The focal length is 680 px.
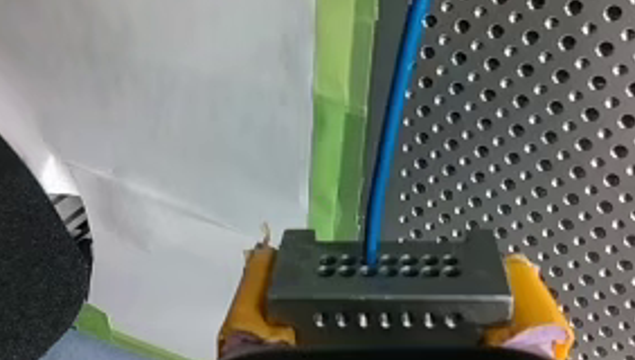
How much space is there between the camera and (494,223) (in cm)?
45.0

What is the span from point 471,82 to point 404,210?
11.6 cm

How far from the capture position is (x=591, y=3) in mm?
348

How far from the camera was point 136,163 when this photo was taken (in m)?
0.616

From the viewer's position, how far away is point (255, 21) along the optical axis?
45.7cm

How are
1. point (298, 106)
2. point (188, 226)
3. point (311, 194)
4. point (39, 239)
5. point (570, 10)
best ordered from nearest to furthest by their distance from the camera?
point (570, 10)
point (298, 106)
point (311, 194)
point (188, 226)
point (39, 239)

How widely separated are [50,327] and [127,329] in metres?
0.076

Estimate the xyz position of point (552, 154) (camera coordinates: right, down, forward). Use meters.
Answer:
(0.143, -0.016, 0.403)

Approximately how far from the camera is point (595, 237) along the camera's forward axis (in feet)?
1.378

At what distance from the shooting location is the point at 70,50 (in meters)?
0.567

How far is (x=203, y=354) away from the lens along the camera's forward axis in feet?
2.327

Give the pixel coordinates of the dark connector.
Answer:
[390, 280]

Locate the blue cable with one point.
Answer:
(401, 82)

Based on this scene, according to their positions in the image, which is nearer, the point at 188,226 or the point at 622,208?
the point at 622,208

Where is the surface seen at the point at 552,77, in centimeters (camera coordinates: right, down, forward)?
(13.4, -5.9, 37.8)

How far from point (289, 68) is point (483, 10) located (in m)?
0.142

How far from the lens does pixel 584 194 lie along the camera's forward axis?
40.7 centimetres

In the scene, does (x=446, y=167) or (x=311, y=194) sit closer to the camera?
(x=446, y=167)

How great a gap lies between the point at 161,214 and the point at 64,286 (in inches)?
6.37
